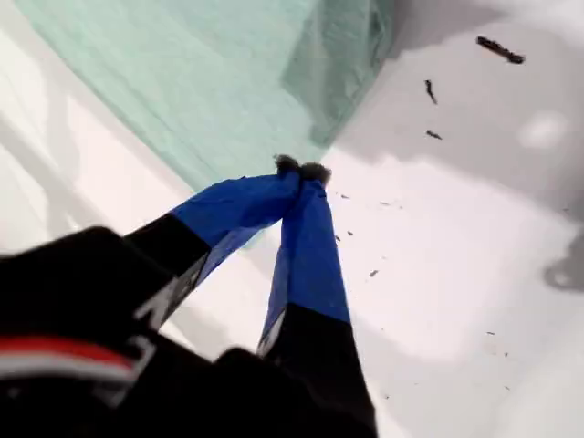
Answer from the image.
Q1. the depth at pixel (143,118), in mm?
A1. about 295 mm

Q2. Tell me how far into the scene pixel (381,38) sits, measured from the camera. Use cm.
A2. about 16.7 cm

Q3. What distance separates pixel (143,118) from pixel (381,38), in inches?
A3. about 7.2 in

